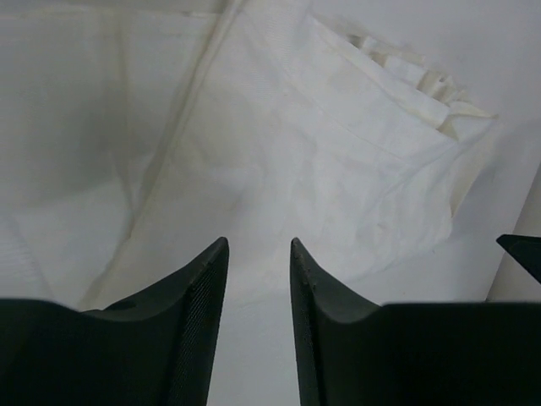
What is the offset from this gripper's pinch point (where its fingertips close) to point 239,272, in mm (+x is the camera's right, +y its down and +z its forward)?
(-17, 32, 94)

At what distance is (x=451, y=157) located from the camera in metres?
0.366

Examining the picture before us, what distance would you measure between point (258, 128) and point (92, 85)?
9.4 centimetres

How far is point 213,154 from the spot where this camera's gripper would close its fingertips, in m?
0.072

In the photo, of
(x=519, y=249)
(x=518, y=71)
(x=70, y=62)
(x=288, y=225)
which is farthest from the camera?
(x=518, y=71)

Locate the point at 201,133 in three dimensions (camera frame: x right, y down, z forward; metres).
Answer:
(-0.039, -0.041, 0.187)

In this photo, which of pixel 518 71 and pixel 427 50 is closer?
pixel 427 50

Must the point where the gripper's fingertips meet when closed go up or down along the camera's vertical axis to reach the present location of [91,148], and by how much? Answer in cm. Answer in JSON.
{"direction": "up", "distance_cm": 4.4}

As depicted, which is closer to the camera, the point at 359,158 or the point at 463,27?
the point at 359,158

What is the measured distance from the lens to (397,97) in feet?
0.843

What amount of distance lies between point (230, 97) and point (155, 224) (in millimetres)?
84

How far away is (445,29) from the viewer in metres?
0.289

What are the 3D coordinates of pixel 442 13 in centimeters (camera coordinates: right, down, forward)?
(14.6, -16.4, 27.8)

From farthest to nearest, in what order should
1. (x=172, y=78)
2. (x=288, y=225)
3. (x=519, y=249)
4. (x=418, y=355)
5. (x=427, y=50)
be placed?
(x=519, y=249)
(x=427, y=50)
(x=288, y=225)
(x=172, y=78)
(x=418, y=355)

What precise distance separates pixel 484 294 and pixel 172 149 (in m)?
0.797

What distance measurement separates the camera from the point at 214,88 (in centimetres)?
18.2

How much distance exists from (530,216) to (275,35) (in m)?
0.733

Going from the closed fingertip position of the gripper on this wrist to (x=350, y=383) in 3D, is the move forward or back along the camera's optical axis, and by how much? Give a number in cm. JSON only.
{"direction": "back", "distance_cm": 10.1}

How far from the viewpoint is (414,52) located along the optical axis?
276mm

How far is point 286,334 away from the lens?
0.308 meters

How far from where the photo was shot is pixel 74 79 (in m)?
0.142

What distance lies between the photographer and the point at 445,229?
0.445 m

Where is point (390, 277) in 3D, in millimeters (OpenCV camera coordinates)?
(144, 85, 399)

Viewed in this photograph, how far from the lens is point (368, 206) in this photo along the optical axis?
307mm

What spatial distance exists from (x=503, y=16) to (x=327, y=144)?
0.885 ft

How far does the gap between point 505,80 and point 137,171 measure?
0.452m
